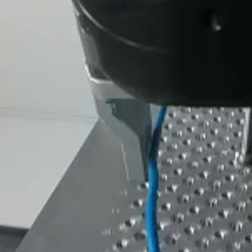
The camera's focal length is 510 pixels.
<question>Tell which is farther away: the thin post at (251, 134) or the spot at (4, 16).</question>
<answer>That's the spot at (4, 16).</answer>
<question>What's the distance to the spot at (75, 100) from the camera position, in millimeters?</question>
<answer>About 1604 mm from the camera.</answer>
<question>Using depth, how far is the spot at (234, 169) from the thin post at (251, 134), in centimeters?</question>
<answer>~3.0 cm</answer>
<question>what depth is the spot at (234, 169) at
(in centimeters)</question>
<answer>I'd estimate 37.9 cm.</answer>
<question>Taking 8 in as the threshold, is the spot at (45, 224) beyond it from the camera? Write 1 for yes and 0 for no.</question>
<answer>1</answer>
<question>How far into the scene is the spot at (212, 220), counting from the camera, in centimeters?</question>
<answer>Estimated at 33.5 cm.</answer>
